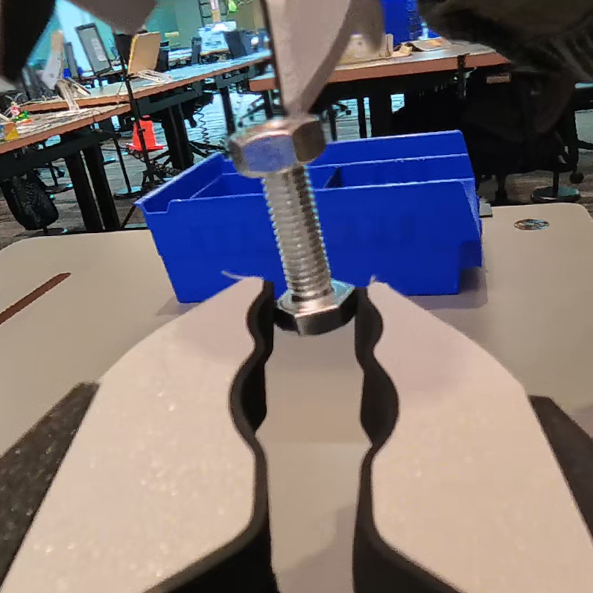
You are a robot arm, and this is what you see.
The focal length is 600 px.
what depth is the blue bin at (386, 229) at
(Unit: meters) 0.494 meters
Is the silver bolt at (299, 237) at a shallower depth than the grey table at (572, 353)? yes
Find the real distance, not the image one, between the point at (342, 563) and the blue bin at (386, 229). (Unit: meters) 0.292 meters
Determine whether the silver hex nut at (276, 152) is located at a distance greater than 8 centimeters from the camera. yes
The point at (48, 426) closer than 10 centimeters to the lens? yes
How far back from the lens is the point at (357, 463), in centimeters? 32.8 centimeters
